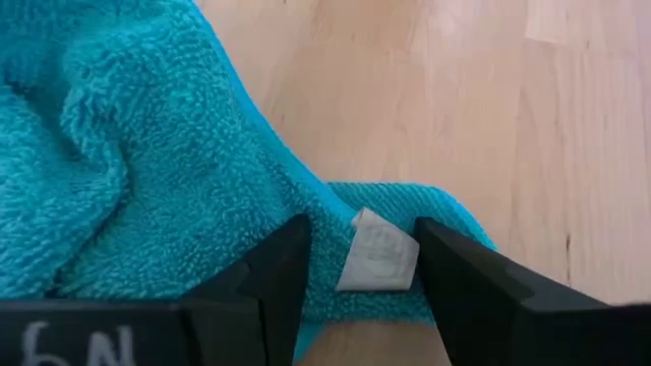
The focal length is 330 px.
How far away does pixel (457, 141) sit from the point where this was shot? Measure in centimeters.

roughly 11.6 cm

Say the depth of pixel (170, 147). Measure in centimeters.

roughly 9.3 cm

How far does pixel (330, 246) sit from pixel (314, 258)? Measure in centimeters.

roughly 0.6 cm

What's the distance to pixel (217, 108) from the camera position? Measure in centimeters.

roughly 9.5 cm

Say how far pixel (97, 202) is from pixel (217, 108). Measure in centimeters.

roughly 4.1 cm

Could you estimate how far pixel (330, 246) is from the camera? Measure in centimeters.

roughly 9.4 cm

Pixel (97, 202) — depth? Measure in centimeters.

roughly 8.8 cm

Compute the depth of pixel (567, 282) in camera coordinates. Measure in centimeters.

roughly 10.0 cm

